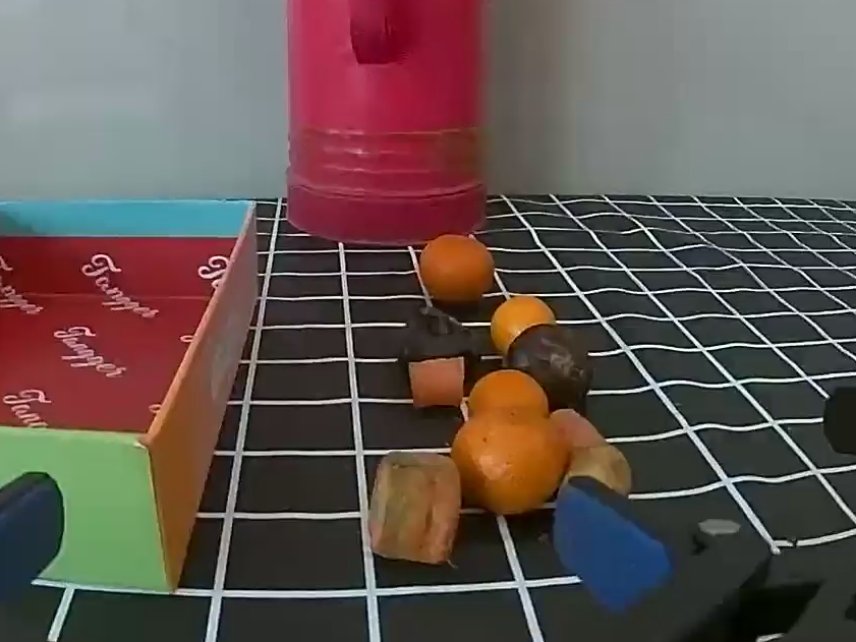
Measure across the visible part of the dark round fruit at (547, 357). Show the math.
Physical size: about 3.9 cm
Edges: (522, 332), (587, 396)
Apparent size = sqrt((587 - 522)^2 + (396 - 332)^2) = 91 px
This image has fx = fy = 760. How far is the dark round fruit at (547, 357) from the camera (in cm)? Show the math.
Distance = focal length * physical size / apparent size = 760 * 3.9 / 91 = 32.6 cm
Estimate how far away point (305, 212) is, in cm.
54.3
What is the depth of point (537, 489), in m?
0.238
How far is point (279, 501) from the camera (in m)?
0.262
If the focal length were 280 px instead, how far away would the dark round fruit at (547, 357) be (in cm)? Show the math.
Distance = focal length * physical size / apparent size = 280 * 3.9 / 91 = 12.0 cm
